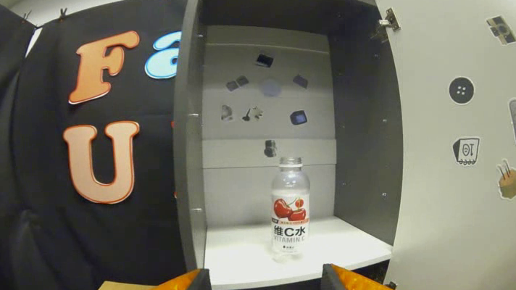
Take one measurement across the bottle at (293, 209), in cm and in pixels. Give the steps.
Real size ≈ 6.4 cm
Opposite edges: (271, 209), (309, 209)
Size in pixels = 309 - 271 = 38 px
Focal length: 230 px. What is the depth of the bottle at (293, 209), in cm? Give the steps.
Distance = focal length × real size / size in pixels = 230 × 6.4 / 38 = 38.7 cm
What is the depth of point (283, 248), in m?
0.389
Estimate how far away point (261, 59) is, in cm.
61.6
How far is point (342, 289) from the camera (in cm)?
11.0
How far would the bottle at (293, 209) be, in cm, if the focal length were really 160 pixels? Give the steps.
Distance = focal length × real size / size in pixels = 160 × 6.4 / 38 = 26.9 cm
